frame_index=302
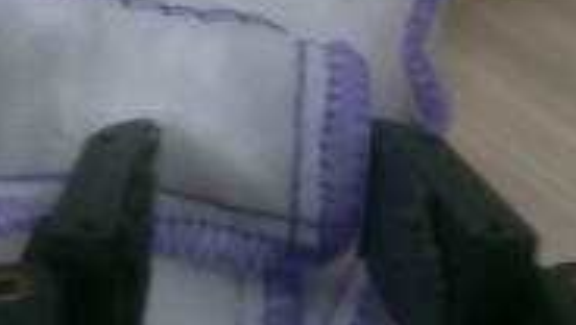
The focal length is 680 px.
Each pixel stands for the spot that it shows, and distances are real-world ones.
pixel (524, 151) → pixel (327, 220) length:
0.06 m.
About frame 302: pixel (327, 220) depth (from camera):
0.10 m.
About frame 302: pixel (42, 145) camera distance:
0.09 m.
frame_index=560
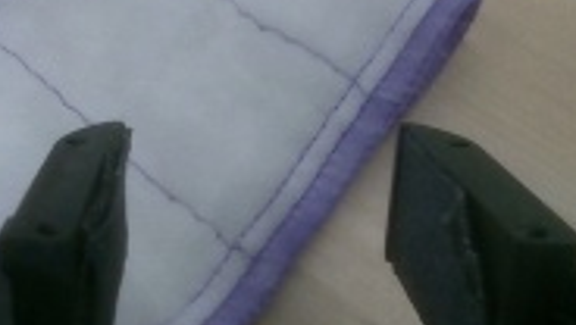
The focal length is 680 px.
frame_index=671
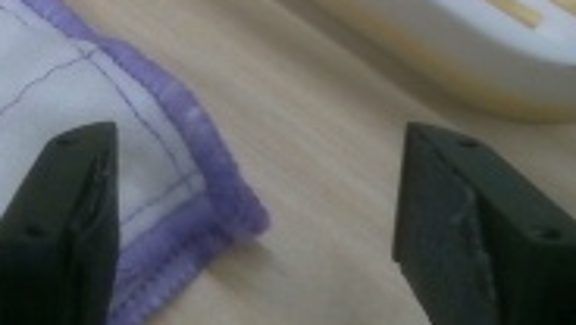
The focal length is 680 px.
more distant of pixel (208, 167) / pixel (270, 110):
Pixel (270, 110).
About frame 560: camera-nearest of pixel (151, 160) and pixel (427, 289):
Pixel (427, 289).
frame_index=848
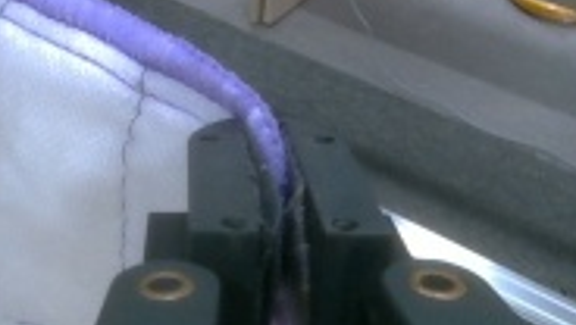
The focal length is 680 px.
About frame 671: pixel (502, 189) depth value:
0.08 m.
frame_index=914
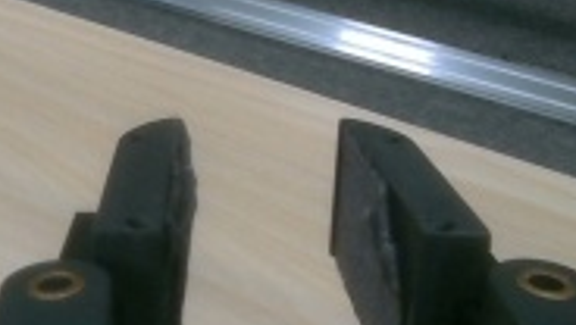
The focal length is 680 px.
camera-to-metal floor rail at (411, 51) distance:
1.21 m.
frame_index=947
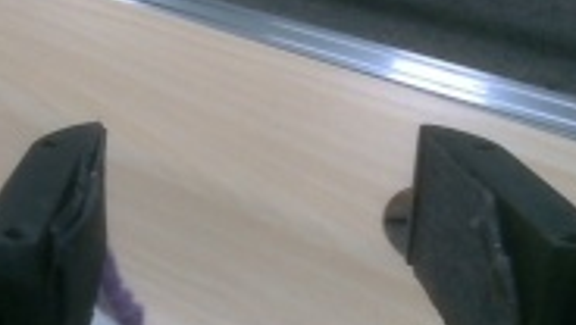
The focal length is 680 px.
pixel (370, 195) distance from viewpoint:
0.37 m.
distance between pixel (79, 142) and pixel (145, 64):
0.35 m.
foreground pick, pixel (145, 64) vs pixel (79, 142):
Pixel (79, 142).
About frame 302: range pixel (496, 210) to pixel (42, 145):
0.06 m.
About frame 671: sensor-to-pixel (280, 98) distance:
0.16 m.
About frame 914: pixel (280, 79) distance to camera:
1.18 m.
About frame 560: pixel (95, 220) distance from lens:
0.07 m.
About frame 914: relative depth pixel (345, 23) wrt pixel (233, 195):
0.90 m.
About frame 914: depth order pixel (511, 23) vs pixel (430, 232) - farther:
Pixel (511, 23).
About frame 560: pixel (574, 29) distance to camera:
0.17 m.
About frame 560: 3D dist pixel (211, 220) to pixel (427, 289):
0.07 m.
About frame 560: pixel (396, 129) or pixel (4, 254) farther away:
Pixel (396, 129).
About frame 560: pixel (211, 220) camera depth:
0.15 m.
